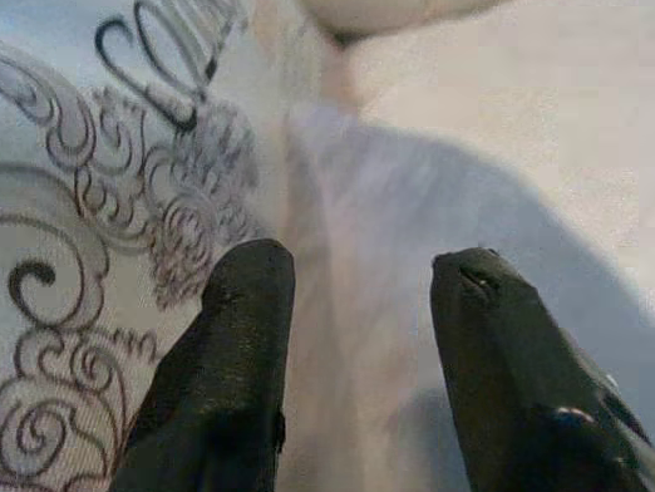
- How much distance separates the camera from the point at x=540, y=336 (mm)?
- 70 mm
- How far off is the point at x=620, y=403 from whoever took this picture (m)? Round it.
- 0.06 m
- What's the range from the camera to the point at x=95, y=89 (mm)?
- 187 mm
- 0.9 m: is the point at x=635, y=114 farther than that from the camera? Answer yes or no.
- No
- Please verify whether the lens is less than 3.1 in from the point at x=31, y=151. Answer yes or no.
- No
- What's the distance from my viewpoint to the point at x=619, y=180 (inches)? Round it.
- 20 in
